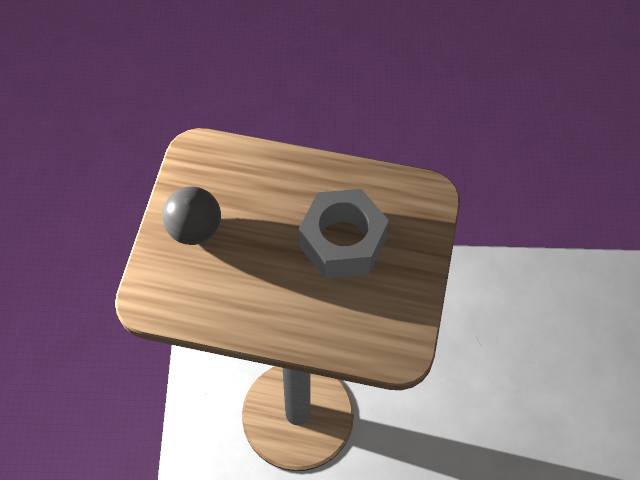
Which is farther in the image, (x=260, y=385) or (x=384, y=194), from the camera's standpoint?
(x=260, y=385)

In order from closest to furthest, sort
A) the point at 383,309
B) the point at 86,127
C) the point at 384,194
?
the point at 383,309 → the point at 384,194 → the point at 86,127

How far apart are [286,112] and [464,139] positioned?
34.5cm

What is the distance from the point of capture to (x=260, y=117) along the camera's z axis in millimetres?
1799

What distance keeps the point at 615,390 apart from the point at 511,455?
0.335ft

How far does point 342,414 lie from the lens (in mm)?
722

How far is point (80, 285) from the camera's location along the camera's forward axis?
1.628m

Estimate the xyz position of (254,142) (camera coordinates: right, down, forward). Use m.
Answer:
(-0.035, -0.053, 0.506)

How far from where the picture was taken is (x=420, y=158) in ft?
5.771

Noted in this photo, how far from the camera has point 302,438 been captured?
2.338 ft

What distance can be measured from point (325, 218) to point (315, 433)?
0.950 feet

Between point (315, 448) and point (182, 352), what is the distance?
0.440ft

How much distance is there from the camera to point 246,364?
74.8cm

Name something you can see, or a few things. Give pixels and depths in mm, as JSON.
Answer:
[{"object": "nut", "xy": [347, 212], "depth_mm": 474}]

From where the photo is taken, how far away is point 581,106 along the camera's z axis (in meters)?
1.820

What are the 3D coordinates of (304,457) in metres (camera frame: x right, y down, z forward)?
(-0.012, 0.164, 0.706)

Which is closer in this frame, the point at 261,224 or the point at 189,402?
the point at 261,224

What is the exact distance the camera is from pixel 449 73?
6.081 ft
